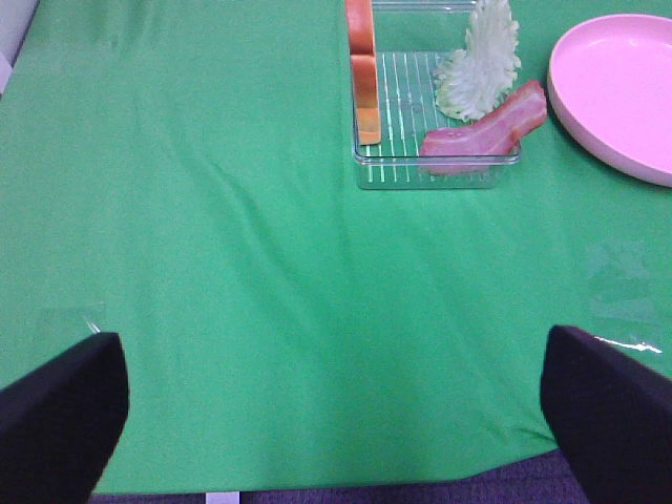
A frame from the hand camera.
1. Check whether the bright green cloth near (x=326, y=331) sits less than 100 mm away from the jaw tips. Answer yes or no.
No.
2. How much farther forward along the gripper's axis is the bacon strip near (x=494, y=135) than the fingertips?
34 cm.
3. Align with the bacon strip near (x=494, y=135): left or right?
Right.
